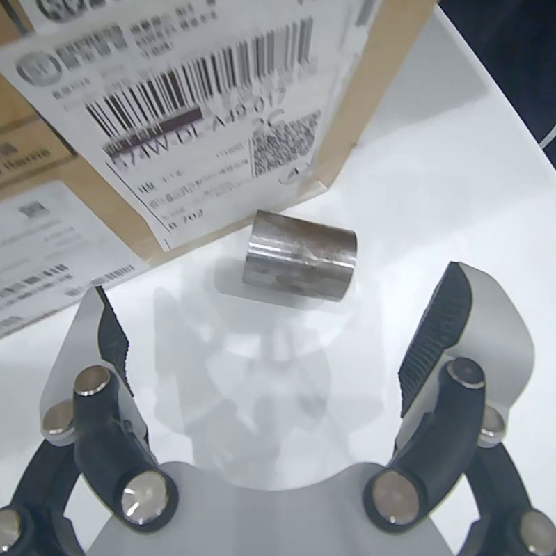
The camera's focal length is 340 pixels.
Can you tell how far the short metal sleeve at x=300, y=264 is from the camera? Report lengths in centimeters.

roughly 14.9 cm

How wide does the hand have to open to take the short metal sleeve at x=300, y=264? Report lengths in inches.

roughly 1.9 in

